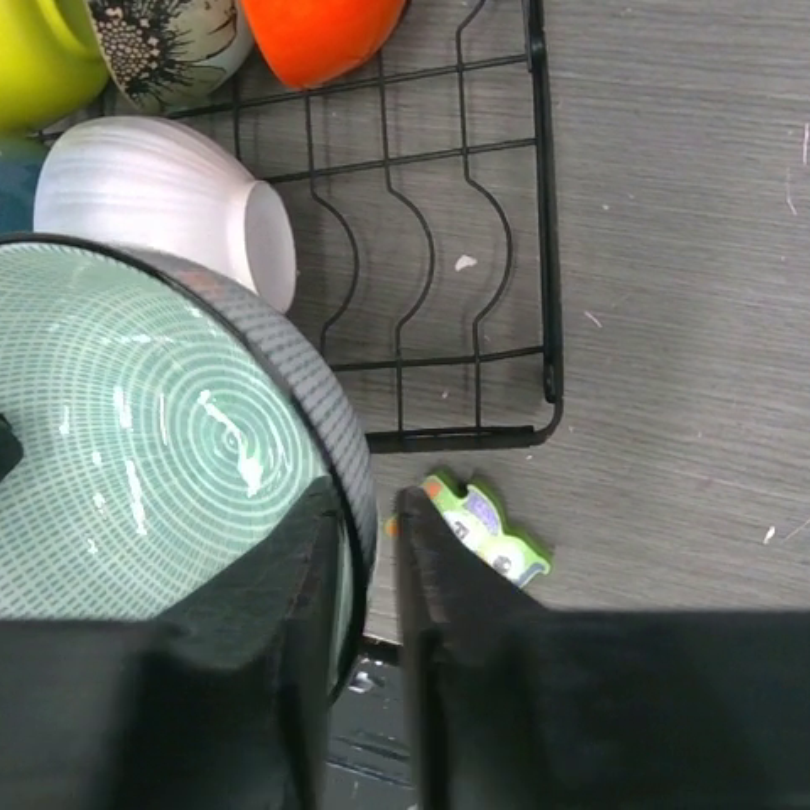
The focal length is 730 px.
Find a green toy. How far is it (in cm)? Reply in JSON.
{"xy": [483, 529], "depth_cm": 33.4}
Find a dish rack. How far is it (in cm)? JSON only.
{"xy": [542, 203], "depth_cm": 32.2}
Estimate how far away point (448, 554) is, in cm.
10.3
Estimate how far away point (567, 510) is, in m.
0.343
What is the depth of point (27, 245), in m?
0.124
